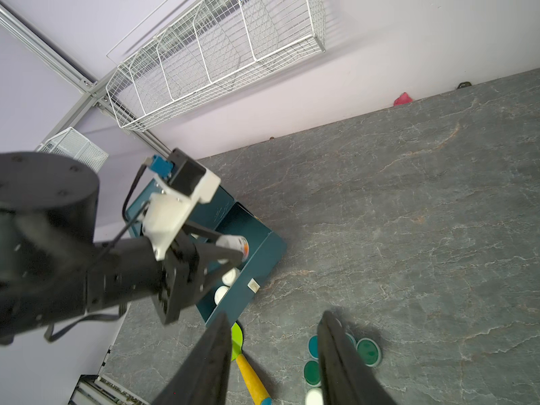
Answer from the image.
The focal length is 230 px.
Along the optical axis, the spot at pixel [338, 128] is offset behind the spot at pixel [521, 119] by 22.3 cm.
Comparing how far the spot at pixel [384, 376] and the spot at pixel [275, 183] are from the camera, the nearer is the spot at pixel [384, 376].
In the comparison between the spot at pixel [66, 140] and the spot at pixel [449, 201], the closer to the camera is the spot at pixel [449, 201].
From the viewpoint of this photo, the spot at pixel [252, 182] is 70.8 cm away.
